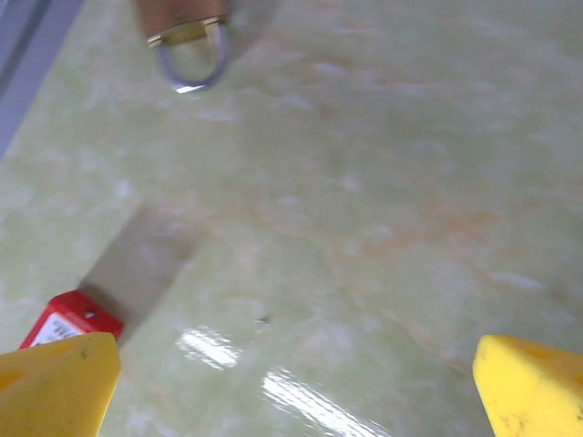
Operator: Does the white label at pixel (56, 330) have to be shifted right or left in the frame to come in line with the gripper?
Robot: right
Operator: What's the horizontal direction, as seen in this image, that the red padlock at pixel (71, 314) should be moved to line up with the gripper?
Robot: right
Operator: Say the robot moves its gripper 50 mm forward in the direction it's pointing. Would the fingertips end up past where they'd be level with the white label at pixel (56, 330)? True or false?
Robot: False
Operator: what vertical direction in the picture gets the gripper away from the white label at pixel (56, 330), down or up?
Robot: up
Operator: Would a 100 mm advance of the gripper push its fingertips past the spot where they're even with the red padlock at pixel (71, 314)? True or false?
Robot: True
